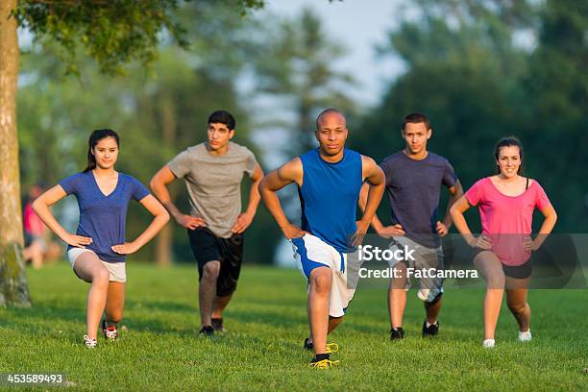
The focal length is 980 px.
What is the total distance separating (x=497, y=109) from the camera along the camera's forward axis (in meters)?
50.0

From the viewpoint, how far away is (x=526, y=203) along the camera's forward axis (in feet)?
33.6

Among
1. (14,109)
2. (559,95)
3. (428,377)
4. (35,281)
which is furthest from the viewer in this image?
(559,95)

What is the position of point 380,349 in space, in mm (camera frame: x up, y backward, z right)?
(-1551, -9891, 880)

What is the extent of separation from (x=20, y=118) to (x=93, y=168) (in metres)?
46.1

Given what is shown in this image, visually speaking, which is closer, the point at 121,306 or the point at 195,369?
the point at 195,369

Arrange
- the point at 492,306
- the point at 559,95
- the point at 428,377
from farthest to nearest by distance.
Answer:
1. the point at 559,95
2. the point at 492,306
3. the point at 428,377

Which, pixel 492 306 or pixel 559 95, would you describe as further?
pixel 559 95

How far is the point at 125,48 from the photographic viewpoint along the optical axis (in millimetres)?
16688

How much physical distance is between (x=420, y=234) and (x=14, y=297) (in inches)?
265

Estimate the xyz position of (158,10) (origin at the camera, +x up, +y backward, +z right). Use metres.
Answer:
(3.09, -16.25, -2.26)

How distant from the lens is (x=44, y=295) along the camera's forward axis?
60.7 feet

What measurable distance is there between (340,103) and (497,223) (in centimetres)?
6751

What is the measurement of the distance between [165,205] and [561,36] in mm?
38985

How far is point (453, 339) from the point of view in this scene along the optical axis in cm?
1102

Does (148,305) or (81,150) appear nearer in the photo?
(148,305)

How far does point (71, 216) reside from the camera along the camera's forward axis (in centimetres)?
5794

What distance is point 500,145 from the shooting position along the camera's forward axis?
1037 centimetres

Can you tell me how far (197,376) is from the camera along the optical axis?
26.8 feet

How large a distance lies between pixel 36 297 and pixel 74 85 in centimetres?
3936

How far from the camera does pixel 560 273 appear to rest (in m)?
11.3

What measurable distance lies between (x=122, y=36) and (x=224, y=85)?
149ft

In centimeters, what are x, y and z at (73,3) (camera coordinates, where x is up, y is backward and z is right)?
(305, -1545, -349)
